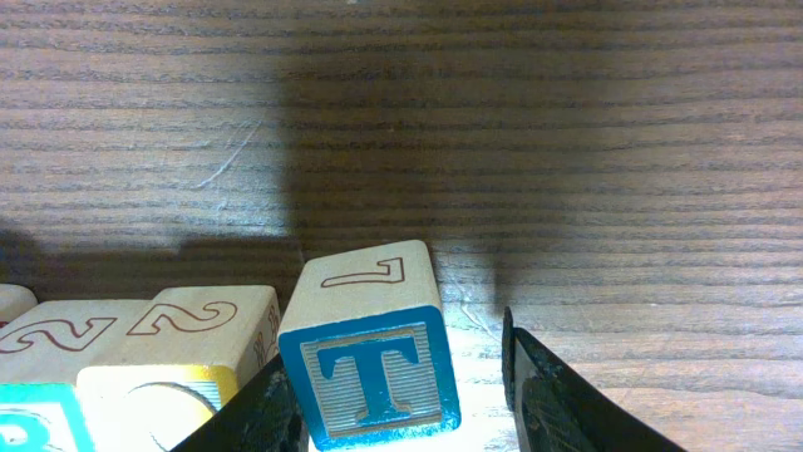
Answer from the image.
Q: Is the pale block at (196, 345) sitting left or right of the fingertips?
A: Left
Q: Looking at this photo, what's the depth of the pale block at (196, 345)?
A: Roughly 0.080 m
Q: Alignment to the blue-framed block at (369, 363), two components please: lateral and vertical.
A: Left 0.005 m, up 0.015 m
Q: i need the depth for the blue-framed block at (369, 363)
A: Roughly 0.077 m
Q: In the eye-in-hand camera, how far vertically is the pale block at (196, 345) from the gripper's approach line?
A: Up 0.016 m
